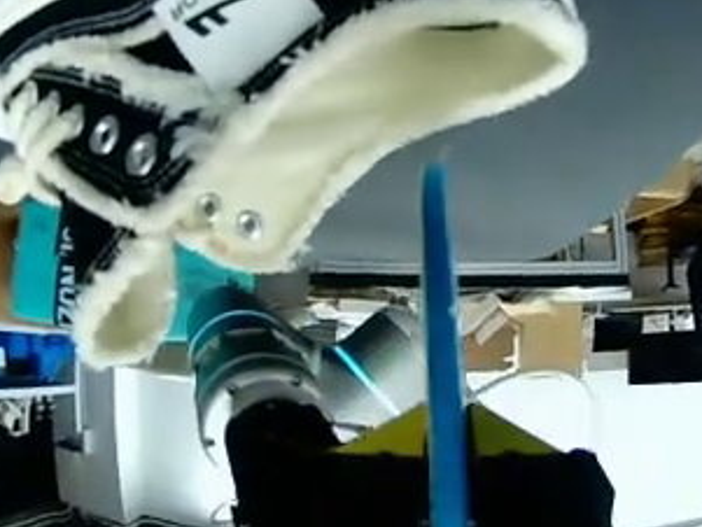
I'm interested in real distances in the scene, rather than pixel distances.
d(point (x=269, y=355), point (x=241, y=353)):
0.02 m
d(point (x=52, y=3), point (x=640, y=299)):
2.90 m
d(point (x=171, y=278), point (x=462, y=101)):
0.13 m
greater camera distance (point (x=52, y=3), point (x=269, y=355)):
point (x=269, y=355)
farthest of point (x=640, y=299) and point (x=171, y=278):
point (x=640, y=299)
farther from camera (point (x=108, y=493) vs point (x=241, y=353)):
point (x=108, y=493)
distance from camera to point (x=462, y=101):
0.16 m
